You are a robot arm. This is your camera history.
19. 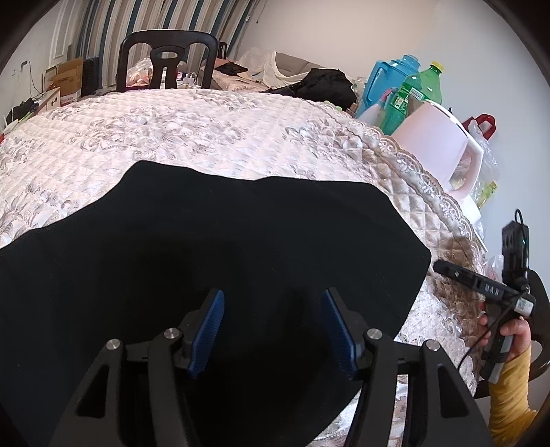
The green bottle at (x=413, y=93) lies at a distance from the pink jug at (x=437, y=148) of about 161 mm.
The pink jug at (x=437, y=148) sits 250 mm from the camera.
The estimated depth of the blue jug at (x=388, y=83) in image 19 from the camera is 442 mm.
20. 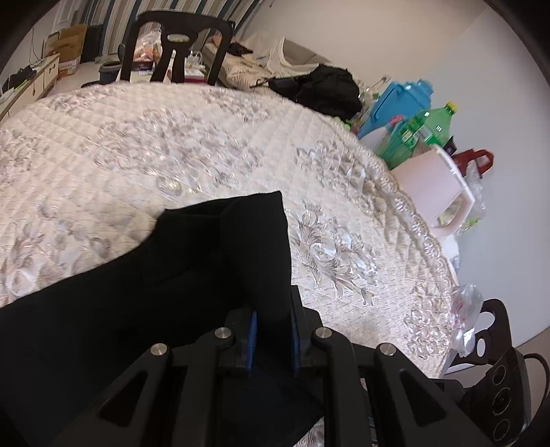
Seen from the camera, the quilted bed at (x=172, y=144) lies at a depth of 243 mm.
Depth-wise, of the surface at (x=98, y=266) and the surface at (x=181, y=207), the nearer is the surface at (x=98, y=266).
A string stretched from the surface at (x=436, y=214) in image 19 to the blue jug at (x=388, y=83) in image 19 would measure 471 mm.
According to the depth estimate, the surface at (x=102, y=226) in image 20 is 151 mm from the camera.
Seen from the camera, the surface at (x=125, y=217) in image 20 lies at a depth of 167 mm.
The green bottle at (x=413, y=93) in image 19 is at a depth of 292 mm.
